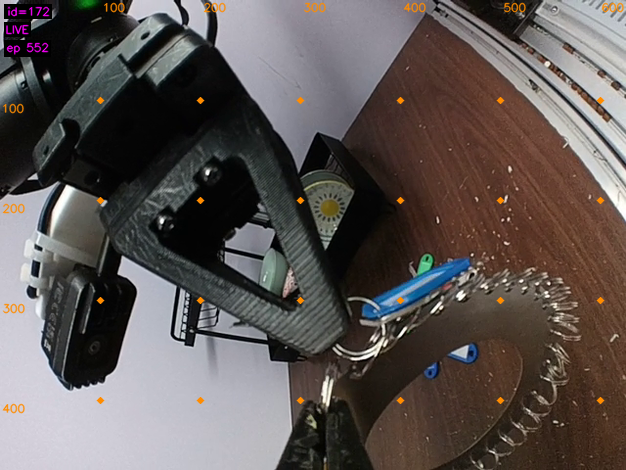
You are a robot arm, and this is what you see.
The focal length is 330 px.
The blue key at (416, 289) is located 48mm from the end effector's fingertips.
